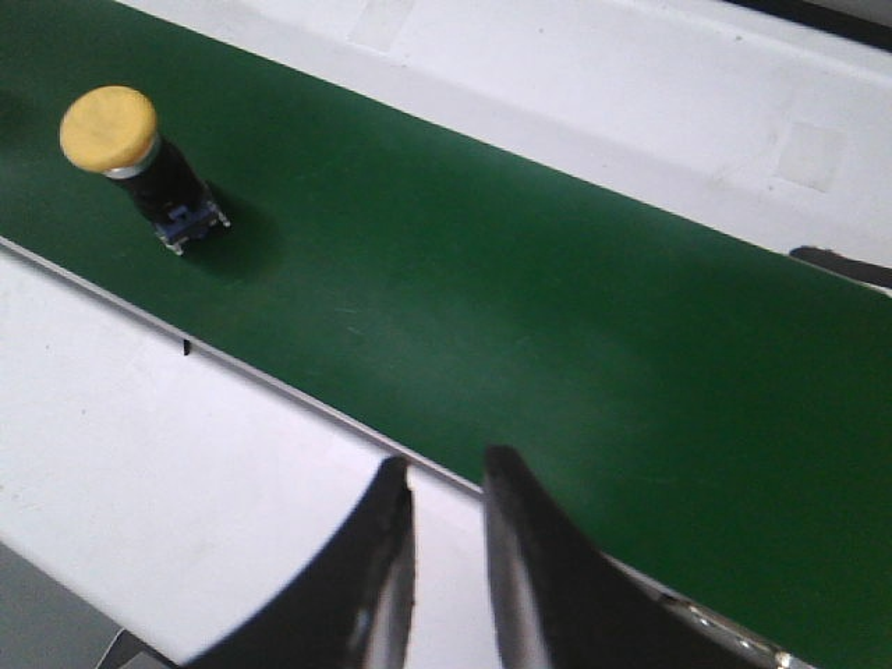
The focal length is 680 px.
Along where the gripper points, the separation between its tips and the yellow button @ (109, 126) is 17.7 cm.
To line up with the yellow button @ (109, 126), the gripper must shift left.
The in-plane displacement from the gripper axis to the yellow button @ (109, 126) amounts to 13.3 cm to the left and 4.7 cm up.
